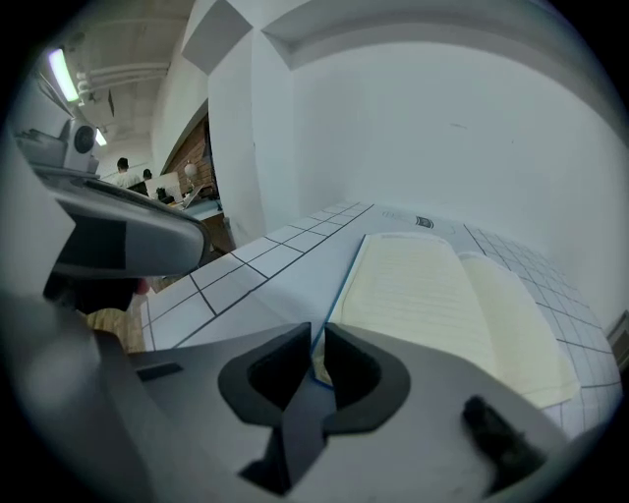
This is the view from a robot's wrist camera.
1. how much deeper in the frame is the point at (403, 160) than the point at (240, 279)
21cm
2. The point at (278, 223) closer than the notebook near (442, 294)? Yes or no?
No
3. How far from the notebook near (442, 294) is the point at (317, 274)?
14cm
